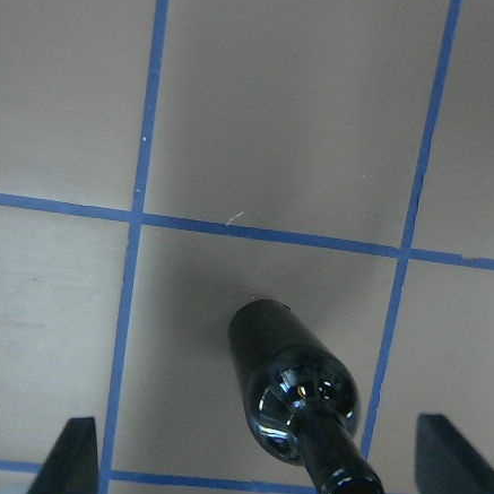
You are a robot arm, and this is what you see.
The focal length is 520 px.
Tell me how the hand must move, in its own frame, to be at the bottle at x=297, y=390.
0.038 m right, 0.046 m down and 0.143 m forward.
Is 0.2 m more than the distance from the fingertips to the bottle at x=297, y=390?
Yes.
